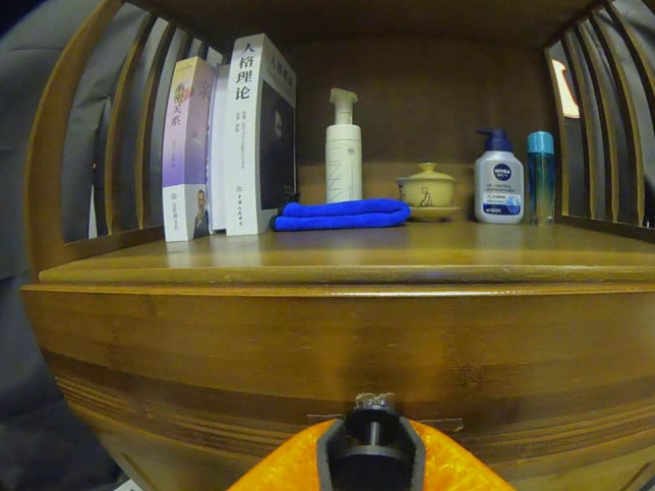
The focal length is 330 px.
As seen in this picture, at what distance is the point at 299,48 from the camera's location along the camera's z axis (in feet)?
1.54

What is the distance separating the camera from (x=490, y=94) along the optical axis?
16.71 inches

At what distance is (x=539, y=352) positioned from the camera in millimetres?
124

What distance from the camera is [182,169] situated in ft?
1.00

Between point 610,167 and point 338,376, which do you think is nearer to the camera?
point 338,376

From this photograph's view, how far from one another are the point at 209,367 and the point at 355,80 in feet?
1.60

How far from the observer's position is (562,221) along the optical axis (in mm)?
397

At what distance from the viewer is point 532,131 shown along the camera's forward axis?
0.42 m

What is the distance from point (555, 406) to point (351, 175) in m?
0.33

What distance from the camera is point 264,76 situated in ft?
1.04

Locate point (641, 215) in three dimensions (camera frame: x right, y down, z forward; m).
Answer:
(0.307, -0.053, 0.223)

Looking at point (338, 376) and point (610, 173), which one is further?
point (610, 173)

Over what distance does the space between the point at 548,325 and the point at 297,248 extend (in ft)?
0.52

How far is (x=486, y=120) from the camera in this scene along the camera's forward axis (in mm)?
432

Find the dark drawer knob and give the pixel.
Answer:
(370, 463)

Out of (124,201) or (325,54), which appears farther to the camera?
(325,54)

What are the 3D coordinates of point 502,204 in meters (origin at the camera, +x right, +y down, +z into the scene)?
(0.207, -0.063, 0.361)

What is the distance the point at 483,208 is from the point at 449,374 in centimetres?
29.8
